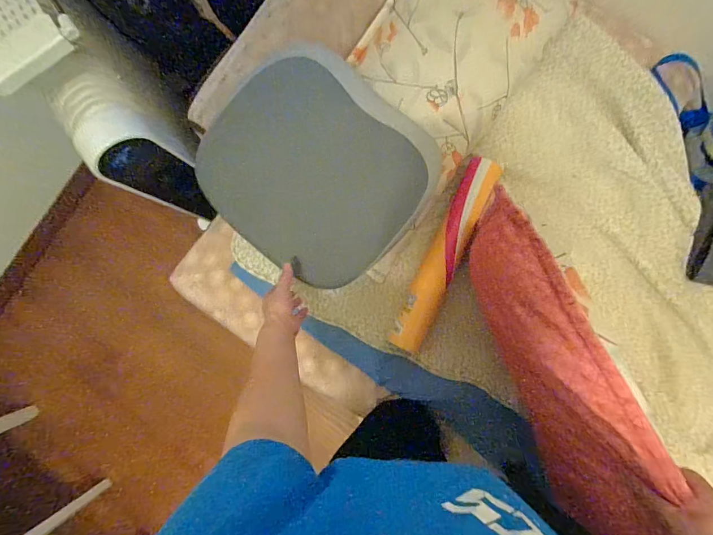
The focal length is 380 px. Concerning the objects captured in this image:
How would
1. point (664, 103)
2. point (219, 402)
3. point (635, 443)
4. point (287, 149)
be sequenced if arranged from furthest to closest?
point (219, 402) → point (664, 103) → point (287, 149) → point (635, 443)

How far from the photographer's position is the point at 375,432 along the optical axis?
651 millimetres

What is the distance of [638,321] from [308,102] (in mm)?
758

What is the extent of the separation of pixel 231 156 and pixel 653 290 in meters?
0.84

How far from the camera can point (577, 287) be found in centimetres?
48.5

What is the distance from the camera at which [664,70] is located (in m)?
0.81

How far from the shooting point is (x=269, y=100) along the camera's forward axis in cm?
64.4

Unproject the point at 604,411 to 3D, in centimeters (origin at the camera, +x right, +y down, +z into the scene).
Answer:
(29.7, 17.3, 45.7)

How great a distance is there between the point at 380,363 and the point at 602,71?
29.11 inches

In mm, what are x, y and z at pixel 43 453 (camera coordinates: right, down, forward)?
(-868, 516, 1055)

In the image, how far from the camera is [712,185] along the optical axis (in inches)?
29.91

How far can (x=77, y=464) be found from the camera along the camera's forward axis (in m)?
1.10

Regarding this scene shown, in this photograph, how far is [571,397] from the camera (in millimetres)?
485

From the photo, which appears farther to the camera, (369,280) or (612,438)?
(369,280)

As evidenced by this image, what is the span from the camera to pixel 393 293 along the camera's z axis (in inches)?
30.83

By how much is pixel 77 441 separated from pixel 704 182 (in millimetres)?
1696

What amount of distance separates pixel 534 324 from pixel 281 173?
47.5 cm

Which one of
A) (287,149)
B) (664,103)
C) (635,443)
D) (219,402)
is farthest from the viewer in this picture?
(219,402)

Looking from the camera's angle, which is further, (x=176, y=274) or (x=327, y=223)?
(x=176, y=274)

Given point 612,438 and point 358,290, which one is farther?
point 358,290

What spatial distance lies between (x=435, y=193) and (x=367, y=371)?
0.38 m

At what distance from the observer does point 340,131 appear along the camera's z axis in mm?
685

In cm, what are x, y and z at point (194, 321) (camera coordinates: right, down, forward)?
(-42.6, 14.2, 99.9)
